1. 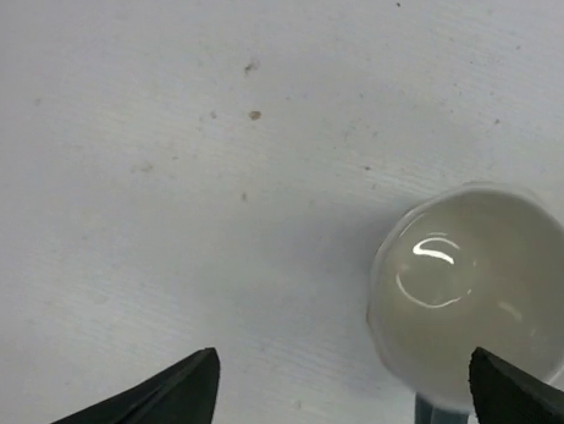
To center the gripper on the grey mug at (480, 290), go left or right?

right

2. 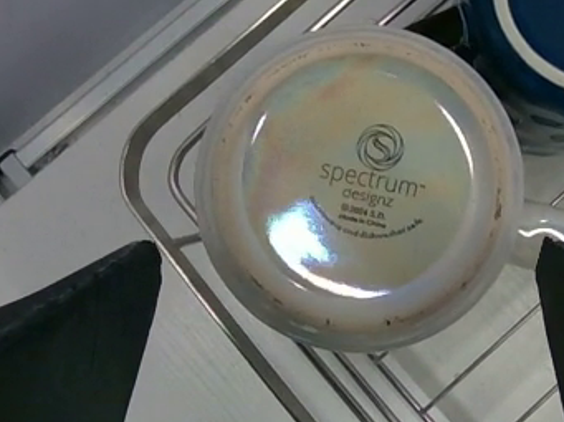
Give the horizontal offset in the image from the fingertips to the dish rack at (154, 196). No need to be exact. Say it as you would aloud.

left: ten centimetres

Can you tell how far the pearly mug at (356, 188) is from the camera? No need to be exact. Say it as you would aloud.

seventeen centimetres

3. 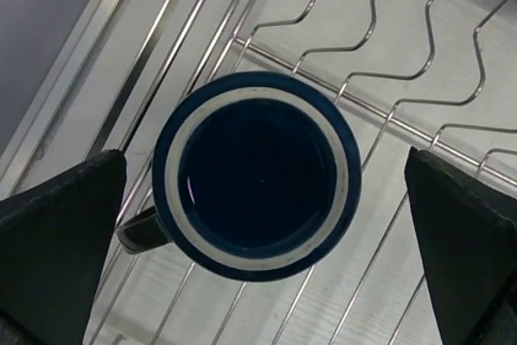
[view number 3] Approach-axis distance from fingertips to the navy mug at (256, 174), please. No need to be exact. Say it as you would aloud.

two centimetres

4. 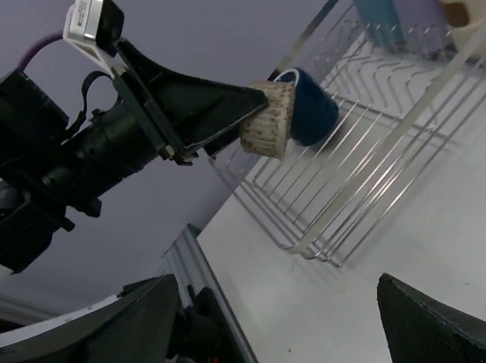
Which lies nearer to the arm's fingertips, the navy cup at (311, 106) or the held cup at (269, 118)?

the held cup

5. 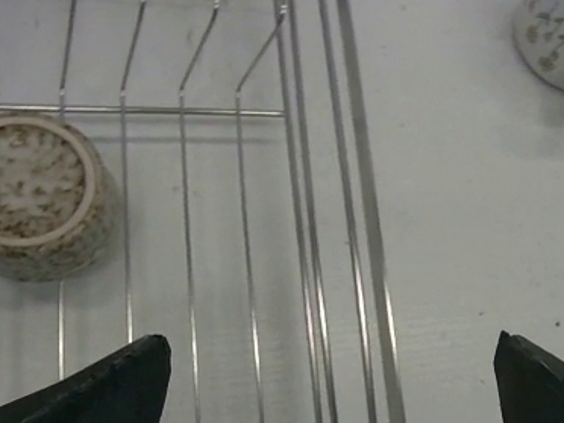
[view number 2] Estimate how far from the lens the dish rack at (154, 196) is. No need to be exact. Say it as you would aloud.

thirty-one centimetres

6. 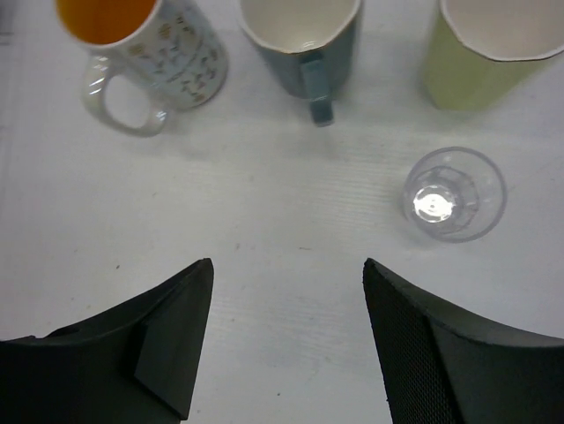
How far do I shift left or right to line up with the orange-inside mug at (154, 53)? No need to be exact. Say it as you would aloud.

left: nine centimetres

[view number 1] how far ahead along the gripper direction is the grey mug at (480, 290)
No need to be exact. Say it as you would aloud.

nine centimetres

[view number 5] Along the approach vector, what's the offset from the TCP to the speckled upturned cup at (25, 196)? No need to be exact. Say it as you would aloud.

eleven centimetres

